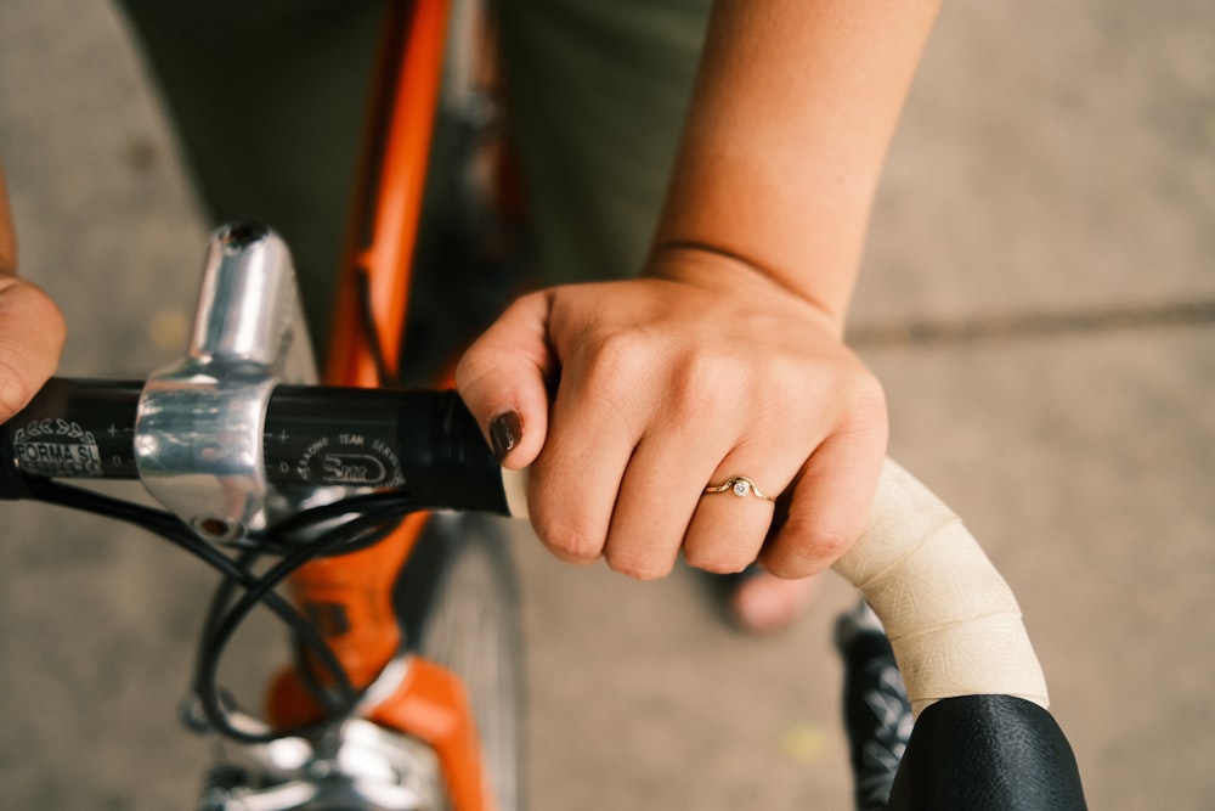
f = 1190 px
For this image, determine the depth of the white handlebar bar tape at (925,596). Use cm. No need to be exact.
Looks like 26 centimeters.
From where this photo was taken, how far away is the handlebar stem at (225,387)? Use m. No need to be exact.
It's about 0.28 meters away.
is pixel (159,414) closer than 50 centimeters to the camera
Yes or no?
Yes
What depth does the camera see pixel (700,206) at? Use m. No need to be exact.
Maybe 0.34 meters.
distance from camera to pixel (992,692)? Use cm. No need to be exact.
Depth: 25 centimeters.
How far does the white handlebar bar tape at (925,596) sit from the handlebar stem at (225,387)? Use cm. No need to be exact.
approx 17 centimeters
